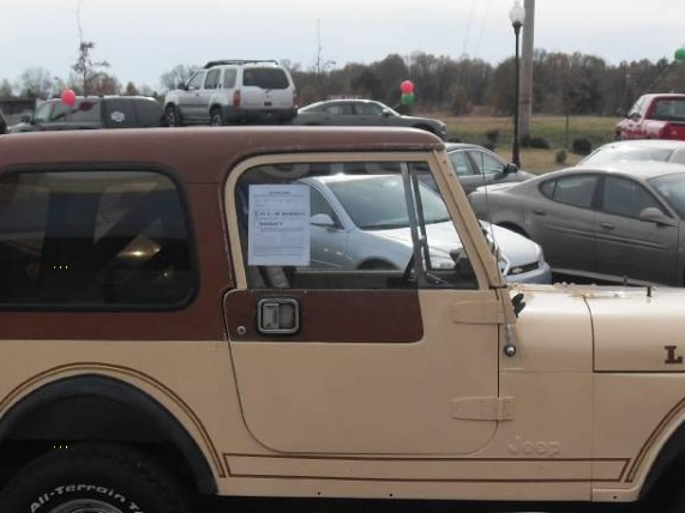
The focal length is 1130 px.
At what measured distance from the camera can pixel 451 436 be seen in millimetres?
4395

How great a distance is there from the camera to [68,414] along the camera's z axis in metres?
4.67

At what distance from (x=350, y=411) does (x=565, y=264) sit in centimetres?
902

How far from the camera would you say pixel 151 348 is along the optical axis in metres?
4.53

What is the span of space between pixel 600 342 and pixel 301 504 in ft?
4.45

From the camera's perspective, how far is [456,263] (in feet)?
14.7

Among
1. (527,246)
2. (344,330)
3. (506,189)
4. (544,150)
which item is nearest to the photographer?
(344,330)

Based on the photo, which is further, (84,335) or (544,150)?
(544,150)

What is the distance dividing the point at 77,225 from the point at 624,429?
2342mm

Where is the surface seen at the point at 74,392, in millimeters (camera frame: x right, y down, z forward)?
(-1059, 540, 4535)

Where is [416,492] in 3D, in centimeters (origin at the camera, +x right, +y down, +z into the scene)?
(29, 93, 445)

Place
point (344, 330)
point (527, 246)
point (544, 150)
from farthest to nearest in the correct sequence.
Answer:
point (544, 150) > point (527, 246) > point (344, 330)

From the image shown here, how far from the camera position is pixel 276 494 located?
453 centimetres

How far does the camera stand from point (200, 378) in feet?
14.7

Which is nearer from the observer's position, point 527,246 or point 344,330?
point 344,330

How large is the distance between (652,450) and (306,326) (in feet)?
4.68

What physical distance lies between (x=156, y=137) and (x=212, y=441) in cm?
126

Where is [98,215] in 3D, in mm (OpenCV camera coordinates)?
(-991, -168, 4675)

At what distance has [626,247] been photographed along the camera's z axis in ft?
41.2

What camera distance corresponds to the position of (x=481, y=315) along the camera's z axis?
14.4 ft

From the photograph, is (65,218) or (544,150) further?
(544,150)

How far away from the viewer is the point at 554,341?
14.5 ft

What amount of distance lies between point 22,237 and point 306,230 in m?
1.18
